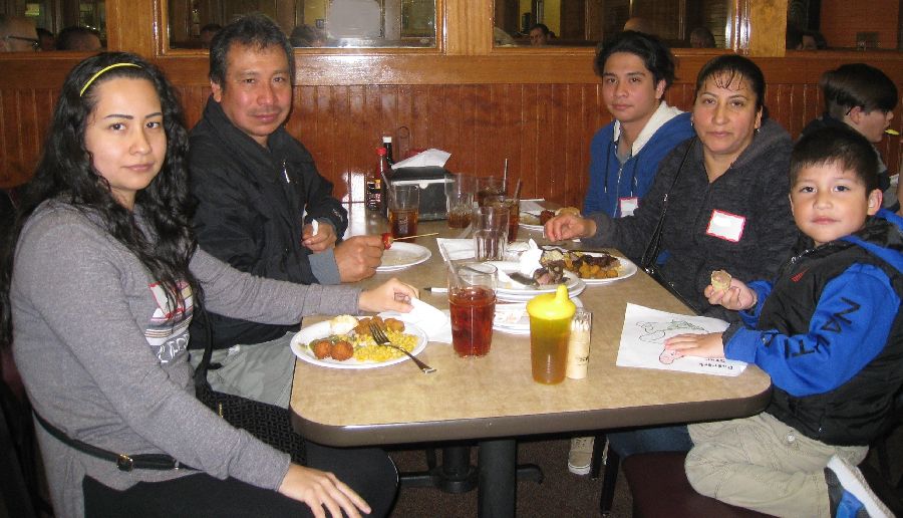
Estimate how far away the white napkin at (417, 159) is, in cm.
329.3
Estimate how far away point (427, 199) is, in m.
3.074
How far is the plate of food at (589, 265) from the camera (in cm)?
216.6
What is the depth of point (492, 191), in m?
3.033
